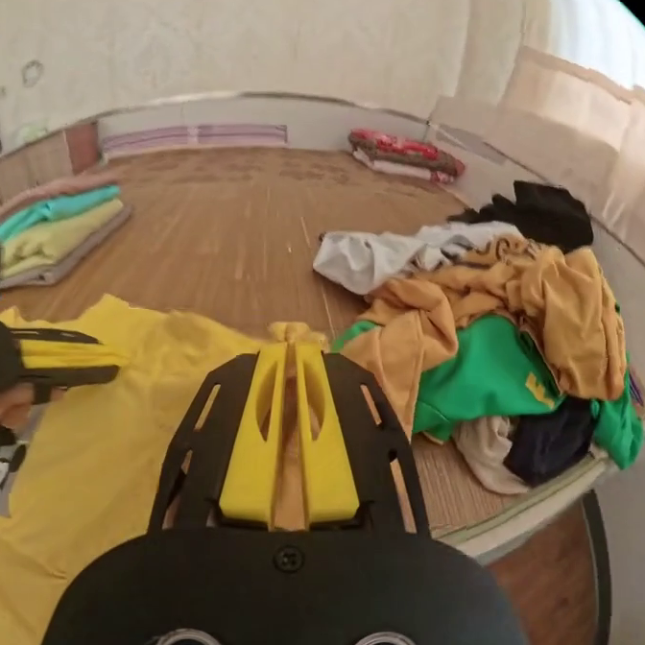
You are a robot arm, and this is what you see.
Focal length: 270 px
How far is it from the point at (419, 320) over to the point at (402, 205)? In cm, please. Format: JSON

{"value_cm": 79.7}

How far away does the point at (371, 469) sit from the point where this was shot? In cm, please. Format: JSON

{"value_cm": 6.6}

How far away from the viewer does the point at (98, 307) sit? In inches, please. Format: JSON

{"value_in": 13.3}

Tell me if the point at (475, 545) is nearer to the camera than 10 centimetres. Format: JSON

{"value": false}

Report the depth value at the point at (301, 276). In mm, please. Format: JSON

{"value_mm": 500}

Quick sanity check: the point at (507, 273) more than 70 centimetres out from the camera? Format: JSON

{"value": false}

